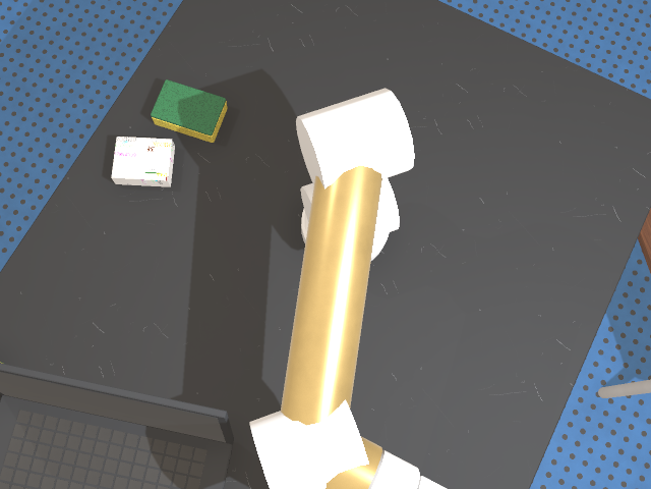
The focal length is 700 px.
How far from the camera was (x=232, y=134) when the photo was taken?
1077 millimetres

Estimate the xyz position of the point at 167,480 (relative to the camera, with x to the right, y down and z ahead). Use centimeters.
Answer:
(-21.1, 31.4, 92.8)

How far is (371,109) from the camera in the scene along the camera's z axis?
2.509ft

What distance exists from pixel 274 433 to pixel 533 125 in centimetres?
65.0

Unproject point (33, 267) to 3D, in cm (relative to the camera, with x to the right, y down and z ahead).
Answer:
(-42.7, 3.3, 100.8)

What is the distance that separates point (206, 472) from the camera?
0.934 meters

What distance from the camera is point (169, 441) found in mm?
942

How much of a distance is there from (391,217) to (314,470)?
0.350 metres

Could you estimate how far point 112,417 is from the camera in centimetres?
92.8

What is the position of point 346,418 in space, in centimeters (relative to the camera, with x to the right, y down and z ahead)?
(2.2, 18.1, 73.7)

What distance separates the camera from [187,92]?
1.057m

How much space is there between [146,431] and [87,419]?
0.272ft

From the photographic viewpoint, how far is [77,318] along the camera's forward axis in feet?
3.253

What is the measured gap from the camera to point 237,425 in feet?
3.163

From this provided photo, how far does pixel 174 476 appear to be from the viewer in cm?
93.1

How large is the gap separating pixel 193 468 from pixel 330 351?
0.321 m

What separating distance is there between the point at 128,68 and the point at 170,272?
1180 mm
